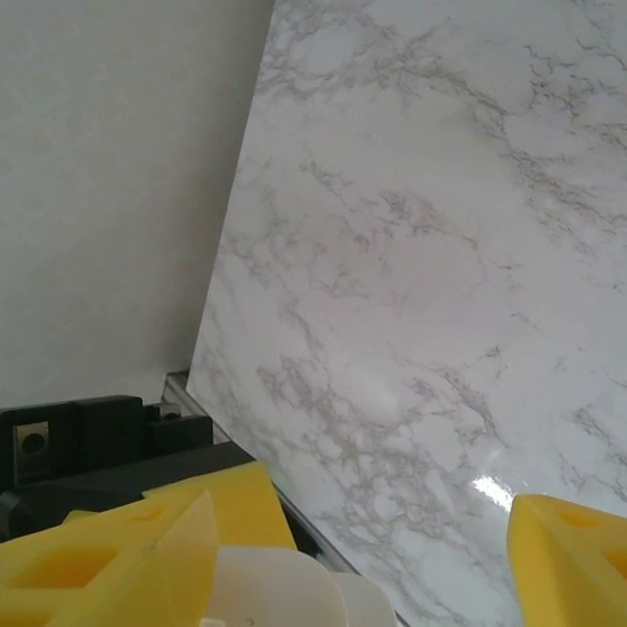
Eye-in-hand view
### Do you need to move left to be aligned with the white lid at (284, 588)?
Yes.

